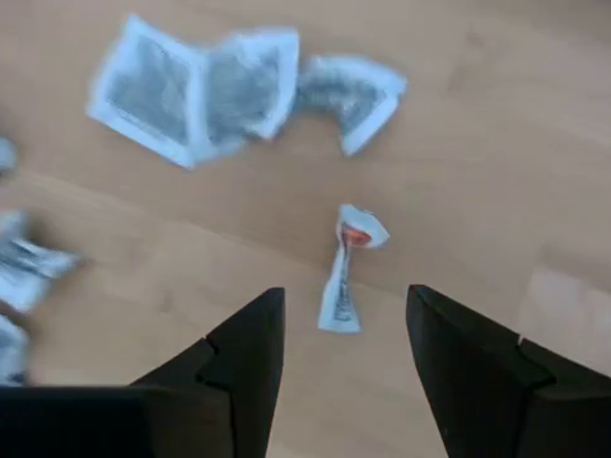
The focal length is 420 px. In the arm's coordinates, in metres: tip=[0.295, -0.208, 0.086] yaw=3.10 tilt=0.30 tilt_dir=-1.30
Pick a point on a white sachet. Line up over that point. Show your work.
White sachet: pixel (360, 230)
Where the gripper would land: (344, 257)
Offset right in the image ~ 0.007 m
Offset up in the image ~ 0.012 m
Image right, in the arm's axes = (cos(yaw), sin(yaw)) = (cos(3.10), sin(3.10)) = (-0.999, 0.042)
Image up, in the arm's axes = (-sin(yaw), cos(yaw)) = (-0.042, -0.999)
Move = offset right * image right + offset up * image up = 0.007 * (-0.999, 0.042) + 0.012 * (-0.042, -0.999) = (-0.007, -0.012) m
New position = tip + move = (0.295, -0.208) + (-0.007, -0.012) = (0.288, -0.220) m
Distance to move = sqrt((-0.007)**2 + (-0.012)**2) = 0.014 m
Lined up before moving (within 0.02 m)? 0.014 < 0.02, so yes
